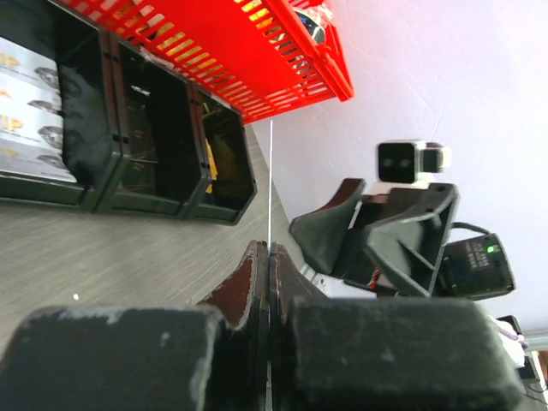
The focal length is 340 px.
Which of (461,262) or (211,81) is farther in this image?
(211,81)

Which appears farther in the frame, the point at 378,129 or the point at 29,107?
the point at 378,129

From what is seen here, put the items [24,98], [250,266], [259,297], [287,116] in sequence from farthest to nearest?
[287,116] → [24,98] → [250,266] → [259,297]

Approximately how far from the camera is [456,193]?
0.273m

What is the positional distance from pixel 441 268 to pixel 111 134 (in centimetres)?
33.0

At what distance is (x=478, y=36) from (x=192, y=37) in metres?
0.519

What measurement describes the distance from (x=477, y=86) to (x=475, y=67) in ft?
0.111

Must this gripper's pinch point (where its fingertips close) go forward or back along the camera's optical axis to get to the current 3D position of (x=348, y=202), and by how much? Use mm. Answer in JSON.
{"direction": "forward", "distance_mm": 160}

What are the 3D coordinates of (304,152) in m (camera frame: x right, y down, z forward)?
(0.067, -0.124, 0.766)

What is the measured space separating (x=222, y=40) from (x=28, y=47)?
20.1 cm

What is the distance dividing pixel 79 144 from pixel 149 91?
0.462 ft

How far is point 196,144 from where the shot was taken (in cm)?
39.6

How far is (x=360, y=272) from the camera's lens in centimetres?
28.2

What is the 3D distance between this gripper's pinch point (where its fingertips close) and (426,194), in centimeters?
18.3

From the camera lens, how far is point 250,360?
5.6 cm

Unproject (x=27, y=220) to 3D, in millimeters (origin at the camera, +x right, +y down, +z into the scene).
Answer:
(-215, 11, 289)

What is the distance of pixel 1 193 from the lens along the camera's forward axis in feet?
0.816

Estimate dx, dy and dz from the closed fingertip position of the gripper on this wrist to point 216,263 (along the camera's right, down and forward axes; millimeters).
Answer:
(-84, 65, 350)

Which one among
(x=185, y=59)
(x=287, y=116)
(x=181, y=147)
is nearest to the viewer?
(x=181, y=147)

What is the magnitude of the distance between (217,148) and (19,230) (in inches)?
11.94

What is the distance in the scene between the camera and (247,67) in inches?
18.21

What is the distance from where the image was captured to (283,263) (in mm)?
112

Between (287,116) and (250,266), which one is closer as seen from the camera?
(250,266)

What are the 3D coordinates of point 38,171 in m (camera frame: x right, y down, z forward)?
(-0.192, -0.029, 0.270)

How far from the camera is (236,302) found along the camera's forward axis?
79 millimetres

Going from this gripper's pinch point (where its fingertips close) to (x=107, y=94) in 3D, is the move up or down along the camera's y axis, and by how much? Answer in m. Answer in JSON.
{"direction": "up", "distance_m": 0.121}

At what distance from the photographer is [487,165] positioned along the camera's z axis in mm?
643
